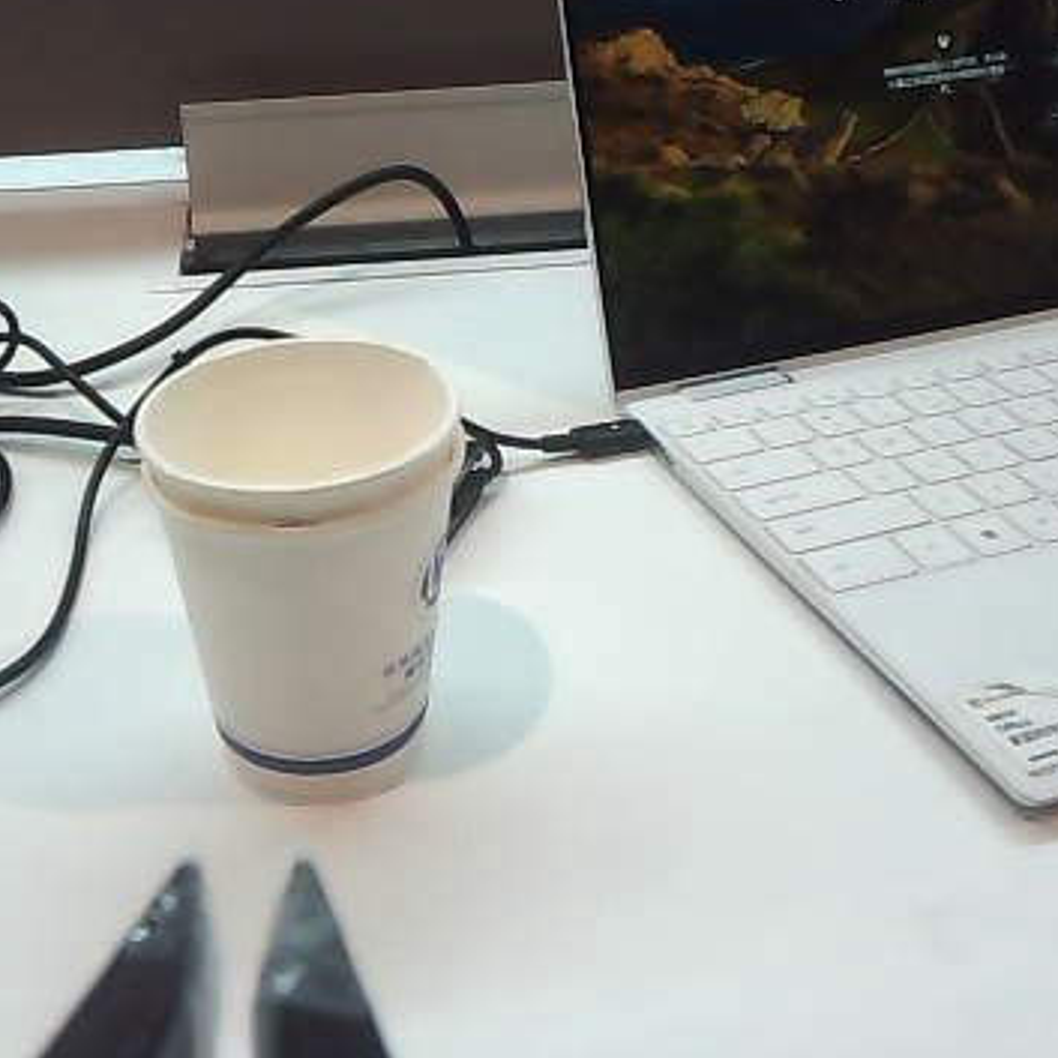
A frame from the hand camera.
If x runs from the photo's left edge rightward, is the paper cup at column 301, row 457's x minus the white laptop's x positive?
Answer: No
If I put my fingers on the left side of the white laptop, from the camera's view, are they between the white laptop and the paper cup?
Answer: Yes
